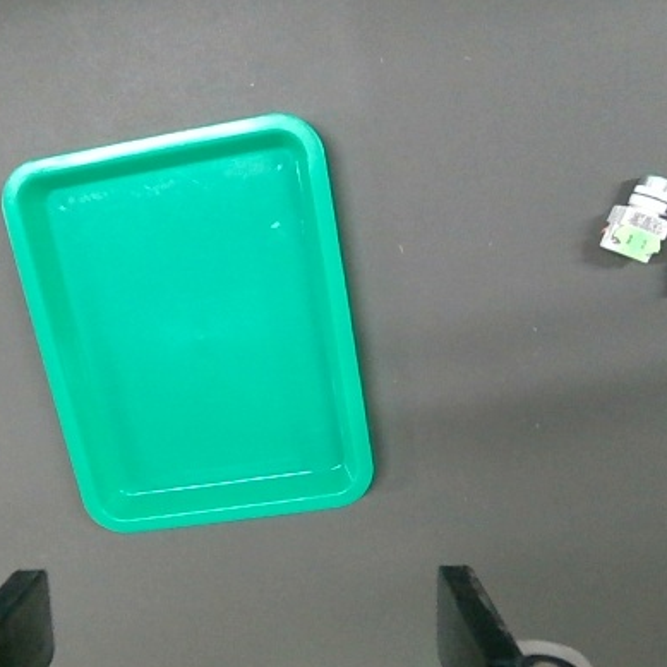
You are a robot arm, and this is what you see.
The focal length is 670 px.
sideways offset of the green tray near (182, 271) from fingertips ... left by 80 mm
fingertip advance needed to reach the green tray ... 413 mm
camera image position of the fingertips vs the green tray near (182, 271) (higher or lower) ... lower
